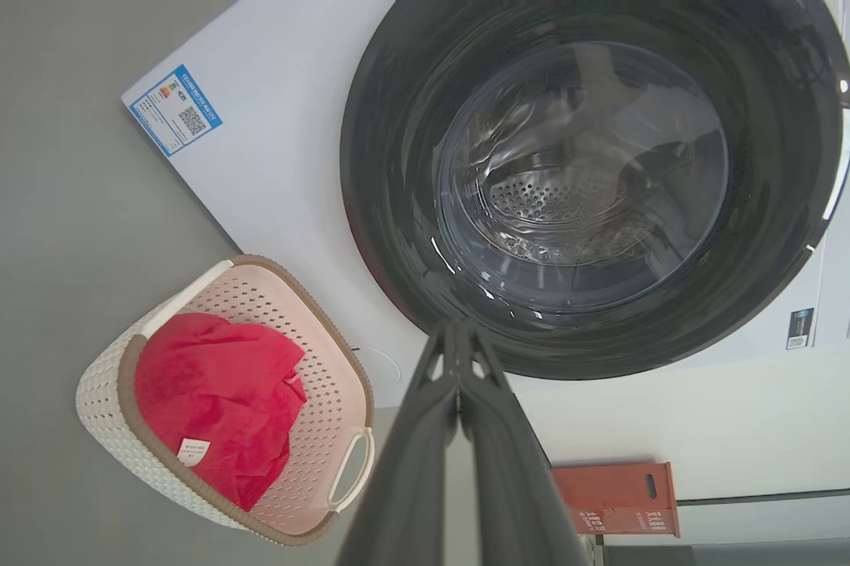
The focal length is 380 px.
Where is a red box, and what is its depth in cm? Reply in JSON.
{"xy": [616, 499], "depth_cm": 149.3}
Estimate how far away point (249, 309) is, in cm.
49.3
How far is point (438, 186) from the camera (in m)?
0.434
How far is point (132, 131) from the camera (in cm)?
47.2
